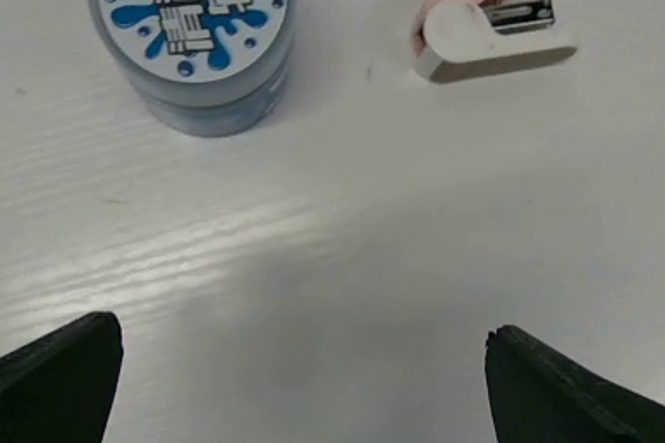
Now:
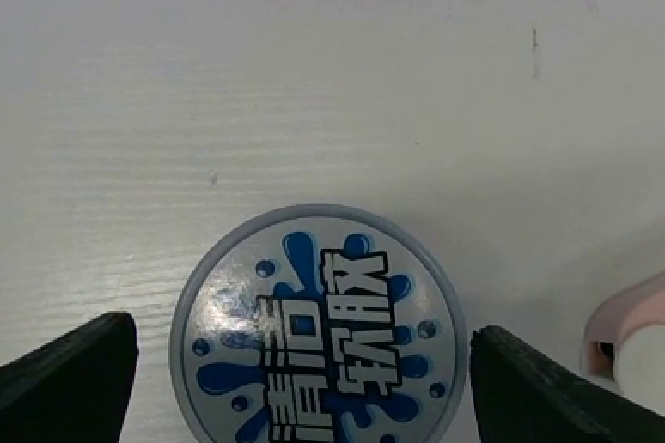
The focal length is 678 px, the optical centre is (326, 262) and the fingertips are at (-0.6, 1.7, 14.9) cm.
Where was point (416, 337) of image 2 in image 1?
out of view
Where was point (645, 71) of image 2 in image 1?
out of view
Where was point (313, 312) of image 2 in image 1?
out of view
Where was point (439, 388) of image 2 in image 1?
[279, 2]
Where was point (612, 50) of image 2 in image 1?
out of view
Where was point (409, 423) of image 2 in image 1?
[263, 28]
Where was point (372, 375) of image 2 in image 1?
out of view
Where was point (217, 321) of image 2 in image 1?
out of view
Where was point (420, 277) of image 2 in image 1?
out of view
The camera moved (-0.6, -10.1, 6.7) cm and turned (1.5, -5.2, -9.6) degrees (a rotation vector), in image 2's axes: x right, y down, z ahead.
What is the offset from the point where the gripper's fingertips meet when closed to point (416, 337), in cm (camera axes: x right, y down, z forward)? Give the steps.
Same point in image 1: out of view, so can't triangulate
Depth by eye ~ 14.3 cm
Right of the camera = (x - centre x) * depth / focal length = (416 - 326) * 14.3 / 678 = 1.9 cm
Down from the camera = (y - centre y) * depth / focal length = (337 - 262) * 14.3 / 678 = 1.6 cm
From the fingertips = (right, down, depth) - fingertips = (1.9, 1.6, 14.3) - (-0.6, 1.7, 14.9) = (2.5, -0.1, -0.6) cm
Would the fingertips close on that exact spot? maybe
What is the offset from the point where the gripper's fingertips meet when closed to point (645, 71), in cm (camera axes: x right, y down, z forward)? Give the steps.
Same point in image 1: out of view, so can't triangulate
Depth by eye ~ 21.6 cm
Right of the camera ~ 10.3 cm
Down from the camera ~ -6.2 cm
From the fingertips = (right, down, depth) - fingertips = (10.3, -6.2, 21.6) - (-0.6, 1.7, 14.9) = (10.9, -7.9, 6.7) cm
Would the fingertips close on that exact spot? no
